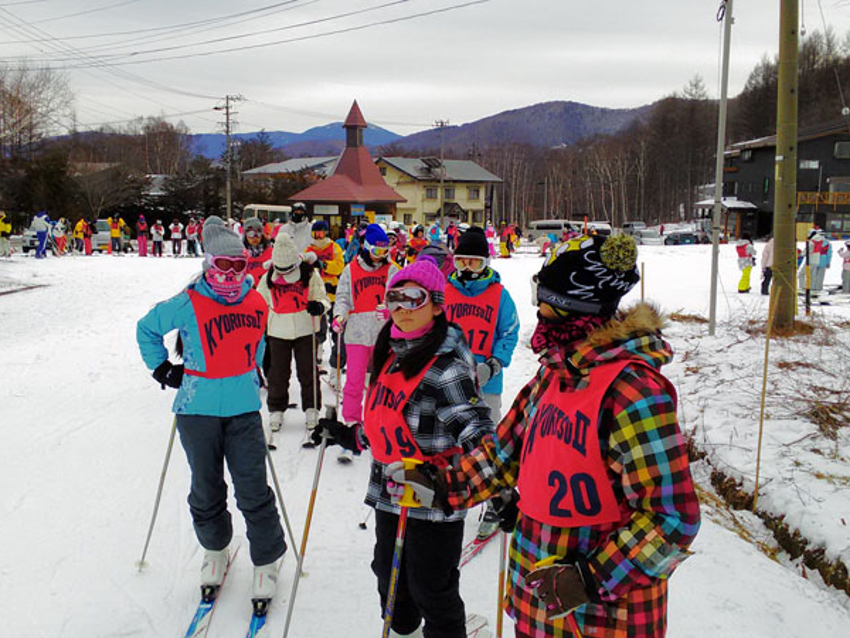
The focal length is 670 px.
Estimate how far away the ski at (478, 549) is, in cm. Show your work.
Edge pixels: (459, 564), (498, 532)
Physical size ≈ 34.5 cm
Apparent size = √((498 - 459)² + (564 - 532)²) = 50 px
Distance = focal length × physical size / apparent size = 670 × 34.5 / 50 = 462.3 cm
